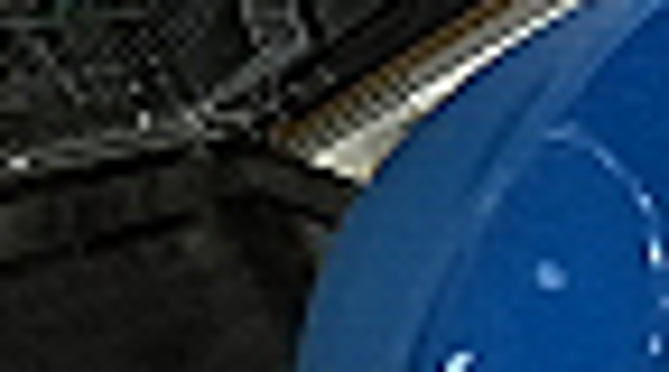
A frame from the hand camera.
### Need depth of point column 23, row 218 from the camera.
71.6 centimetres

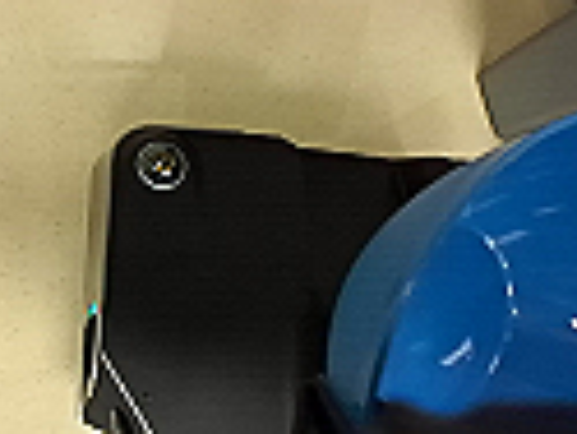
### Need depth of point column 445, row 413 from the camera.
17.6 centimetres

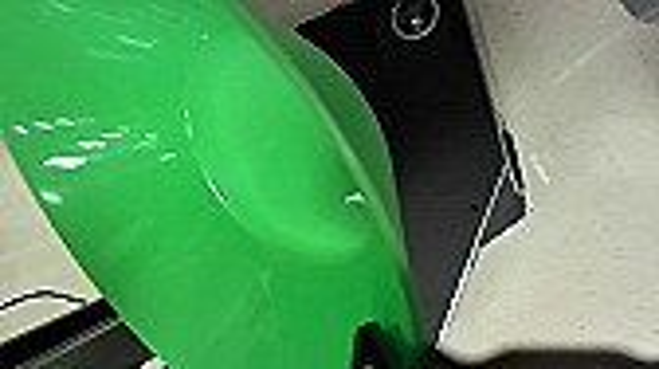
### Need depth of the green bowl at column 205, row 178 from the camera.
20.7 centimetres

